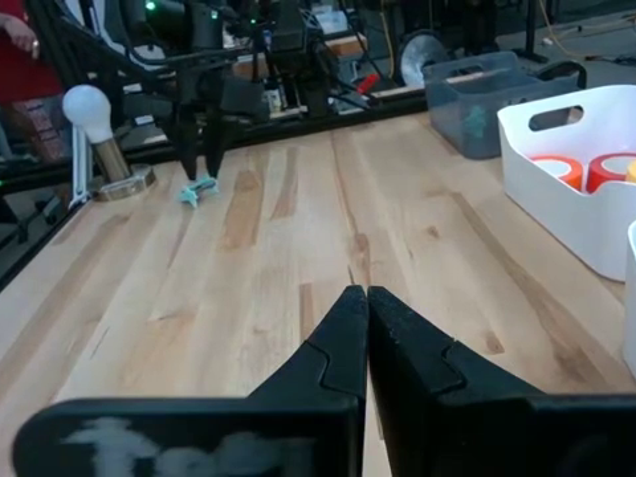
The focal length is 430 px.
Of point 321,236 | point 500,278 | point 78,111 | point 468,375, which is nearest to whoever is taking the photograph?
point 468,375

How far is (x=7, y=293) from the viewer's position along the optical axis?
450mm

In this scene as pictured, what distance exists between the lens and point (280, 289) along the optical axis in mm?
367

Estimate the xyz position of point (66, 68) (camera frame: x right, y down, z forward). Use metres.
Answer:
(-0.375, -0.254, 0.654)

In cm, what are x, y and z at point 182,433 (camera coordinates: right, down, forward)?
(-1.1, 1.6, 3.6)

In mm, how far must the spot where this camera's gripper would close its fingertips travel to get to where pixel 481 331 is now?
202

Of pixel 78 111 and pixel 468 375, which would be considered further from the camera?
pixel 78 111

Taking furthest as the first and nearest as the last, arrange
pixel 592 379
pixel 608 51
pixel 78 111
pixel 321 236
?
pixel 608 51
pixel 78 111
pixel 321 236
pixel 592 379

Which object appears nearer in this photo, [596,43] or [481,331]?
[481,331]

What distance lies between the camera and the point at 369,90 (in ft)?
2.507

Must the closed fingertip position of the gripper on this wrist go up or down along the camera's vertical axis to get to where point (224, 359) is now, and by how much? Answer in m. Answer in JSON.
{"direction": "down", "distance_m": 0.067}

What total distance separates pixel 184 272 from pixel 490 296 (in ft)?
0.911

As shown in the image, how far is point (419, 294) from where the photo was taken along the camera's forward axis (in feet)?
1.073

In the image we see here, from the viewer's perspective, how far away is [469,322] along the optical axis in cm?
29.1

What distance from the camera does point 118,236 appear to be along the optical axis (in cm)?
52.0

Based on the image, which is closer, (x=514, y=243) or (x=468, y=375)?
(x=468, y=375)

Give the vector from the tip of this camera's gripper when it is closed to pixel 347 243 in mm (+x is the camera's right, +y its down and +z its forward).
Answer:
(13, -14, 299)

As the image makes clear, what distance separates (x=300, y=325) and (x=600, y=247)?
0.224 m

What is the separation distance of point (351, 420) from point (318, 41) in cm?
70.5

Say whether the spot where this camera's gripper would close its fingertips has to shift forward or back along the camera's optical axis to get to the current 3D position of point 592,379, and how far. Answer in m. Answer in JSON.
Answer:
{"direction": "forward", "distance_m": 0.128}

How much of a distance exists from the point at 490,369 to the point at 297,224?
1.307 feet

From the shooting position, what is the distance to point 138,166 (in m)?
0.689

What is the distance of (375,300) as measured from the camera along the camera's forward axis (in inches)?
3.73

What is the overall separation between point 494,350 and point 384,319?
216mm

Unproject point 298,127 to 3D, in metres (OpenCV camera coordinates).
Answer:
(-0.031, -0.182, 0.712)

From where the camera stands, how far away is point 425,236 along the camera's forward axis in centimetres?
39.3

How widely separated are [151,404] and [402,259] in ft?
1.135
